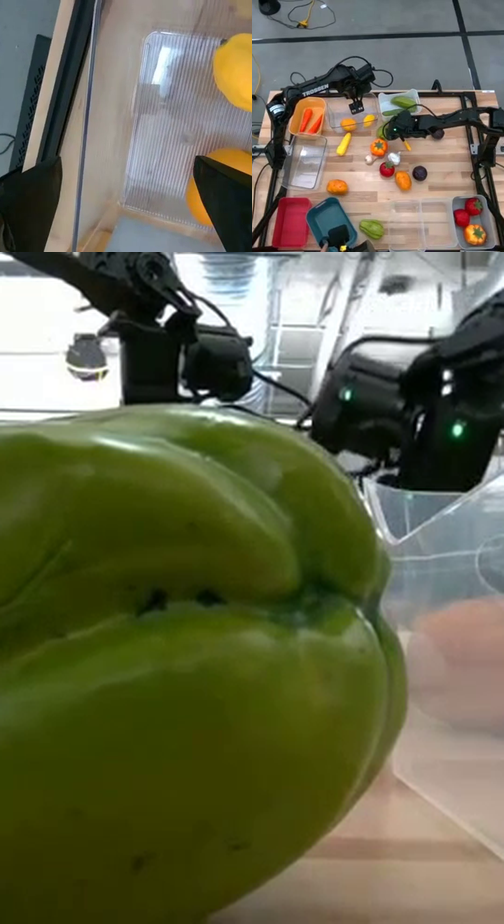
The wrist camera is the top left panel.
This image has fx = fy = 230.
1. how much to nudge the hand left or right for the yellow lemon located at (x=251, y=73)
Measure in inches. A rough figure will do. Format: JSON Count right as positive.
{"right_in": 4}
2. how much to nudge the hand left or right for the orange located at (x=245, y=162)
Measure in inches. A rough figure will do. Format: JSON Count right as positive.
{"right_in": 4}
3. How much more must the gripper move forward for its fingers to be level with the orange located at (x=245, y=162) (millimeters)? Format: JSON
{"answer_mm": 64}
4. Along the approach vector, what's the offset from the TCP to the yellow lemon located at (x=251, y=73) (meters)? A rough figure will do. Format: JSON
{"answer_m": 0.07}
